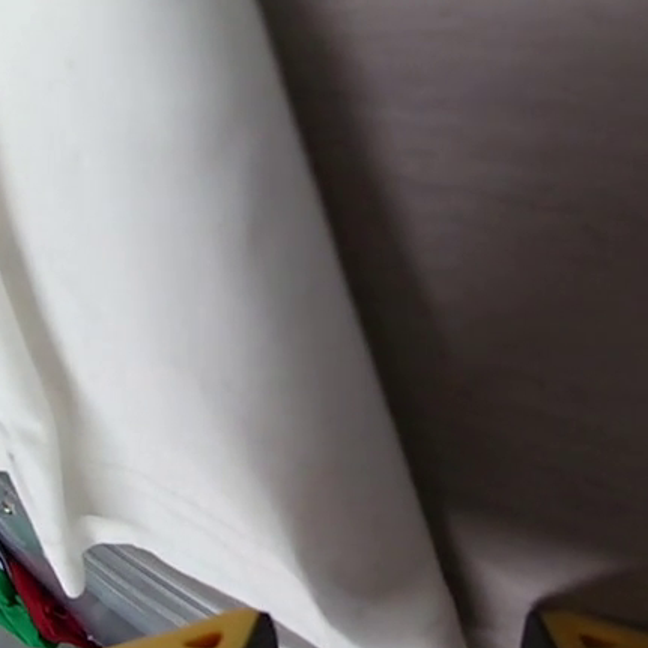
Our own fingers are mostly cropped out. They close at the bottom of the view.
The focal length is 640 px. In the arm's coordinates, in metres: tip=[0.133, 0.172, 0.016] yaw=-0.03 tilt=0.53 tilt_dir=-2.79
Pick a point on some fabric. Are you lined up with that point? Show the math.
Fabric: pixel (69, 215)
Going straight down, the gripper lands at: (428, 639)
Gap right in the image: about -0.059 m
Gap up in the image: about 0.057 m
Image right, in the arm's axes = (cos(yaw), sin(yaw)) = (cos(-0.03), sin(-0.03)) = (1.000, -0.030)
Image up, in the arm's axes = (-sin(yaw), cos(yaw)) = (0.030, 1.000)
Move = gap right * image right + gap up * image up = -0.059 * (1.000, -0.030) + 0.057 * (0.030, 1.000) = (-0.057, 0.059) m
Target = tip + move = (0.133, 0.172) + (-0.057, 0.059) = (0.076, 0.231) m
Distance to move = sqrt((-0.057)^2 + 0.059^2) = 0.082 m
Lined up (within 0.02 m)? 0.082 >= 0.02, so no
